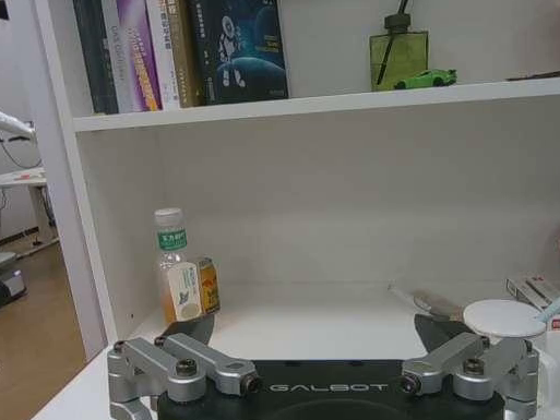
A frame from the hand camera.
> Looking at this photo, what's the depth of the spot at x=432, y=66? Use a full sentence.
Along the camera's viewing axis, the spot at x=432, y=66 is 67.6 cm out.
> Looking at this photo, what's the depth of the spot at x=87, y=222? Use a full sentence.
Along the camera's viewing axis, the spot at x=87, y=222 is 59.6 cm out.
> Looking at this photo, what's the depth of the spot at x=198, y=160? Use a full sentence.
Along the camera's viewing axis, the spot at x=198, y=160 is 80.1 cm out.
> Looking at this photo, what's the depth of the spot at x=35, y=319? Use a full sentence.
Along the camera's viewing axis, the spot at x=35, y=319 is 249.8 cm out.
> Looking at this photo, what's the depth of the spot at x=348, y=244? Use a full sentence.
Along the camera's viewing axis, the spot at x=348, y=244 is 78.5 cm out.
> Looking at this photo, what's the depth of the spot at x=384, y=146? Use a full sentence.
Along the camera's viewing axis, the spot at x=384, y=146 is 73.2 cm out.
